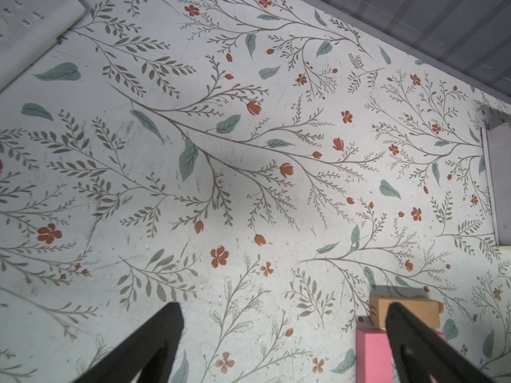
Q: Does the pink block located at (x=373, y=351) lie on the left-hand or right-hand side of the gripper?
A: Right.
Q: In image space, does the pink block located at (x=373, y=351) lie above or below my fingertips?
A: Below.
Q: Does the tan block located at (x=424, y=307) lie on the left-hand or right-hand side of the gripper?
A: Right.
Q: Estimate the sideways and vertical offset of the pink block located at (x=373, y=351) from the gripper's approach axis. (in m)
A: Right 0.083 m / down 0.124 m.
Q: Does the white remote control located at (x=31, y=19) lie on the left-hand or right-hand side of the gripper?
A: Left.
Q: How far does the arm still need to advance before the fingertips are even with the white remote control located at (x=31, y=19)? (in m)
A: Roughly 0.159 m.
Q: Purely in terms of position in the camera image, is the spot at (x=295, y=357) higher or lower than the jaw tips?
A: Lower.
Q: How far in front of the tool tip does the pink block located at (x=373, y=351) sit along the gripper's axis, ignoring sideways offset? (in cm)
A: Roughly 5.1 cm.
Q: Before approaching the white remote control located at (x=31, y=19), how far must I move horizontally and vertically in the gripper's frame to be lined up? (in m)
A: Left 0.211 m / up 0.127 m.
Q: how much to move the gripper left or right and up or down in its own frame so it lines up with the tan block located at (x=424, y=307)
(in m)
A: Right 0.147 m / down 0.114 m.
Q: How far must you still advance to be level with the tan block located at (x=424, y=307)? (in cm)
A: Roughly 8.5 cm.
